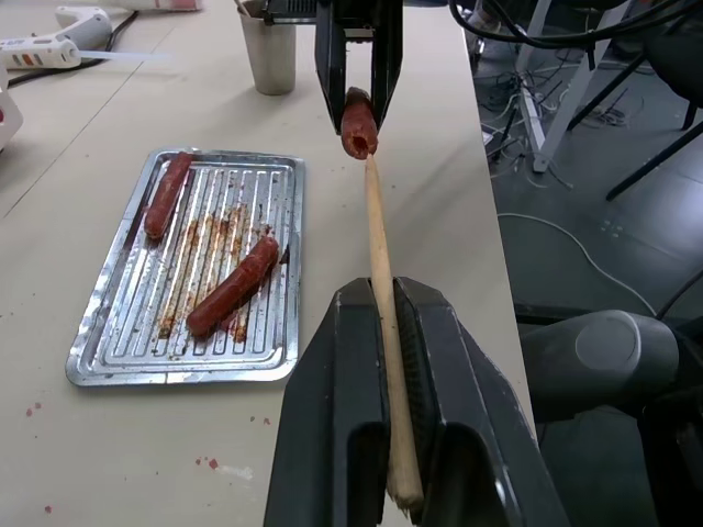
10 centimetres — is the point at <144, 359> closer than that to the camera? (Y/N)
N

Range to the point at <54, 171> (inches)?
15.3 inches

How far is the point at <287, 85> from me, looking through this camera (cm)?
48.1 centimetres

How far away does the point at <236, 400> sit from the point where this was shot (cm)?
25.2 centimetres

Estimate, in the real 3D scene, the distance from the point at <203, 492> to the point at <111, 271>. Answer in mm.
169 millimetres

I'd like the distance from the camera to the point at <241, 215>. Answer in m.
0.348 metres

